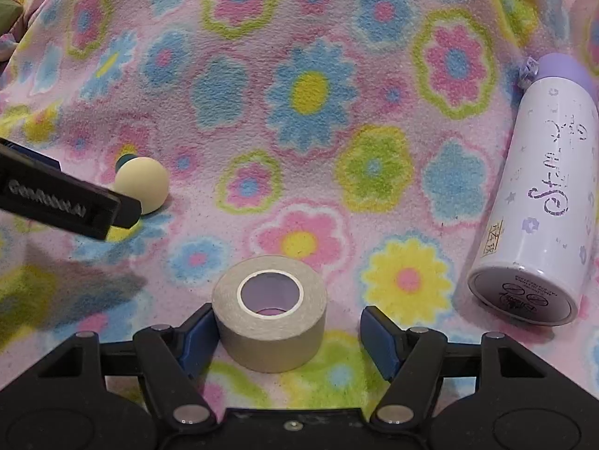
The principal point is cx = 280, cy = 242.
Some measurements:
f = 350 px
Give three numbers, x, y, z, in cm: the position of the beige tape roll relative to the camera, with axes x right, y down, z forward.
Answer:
[-1.0, 2.8, 13.1]
